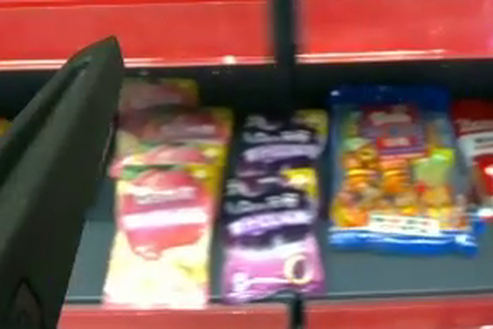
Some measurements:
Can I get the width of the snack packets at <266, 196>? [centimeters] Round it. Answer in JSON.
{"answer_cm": 12}
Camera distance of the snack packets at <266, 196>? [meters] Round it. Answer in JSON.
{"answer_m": 0.66}
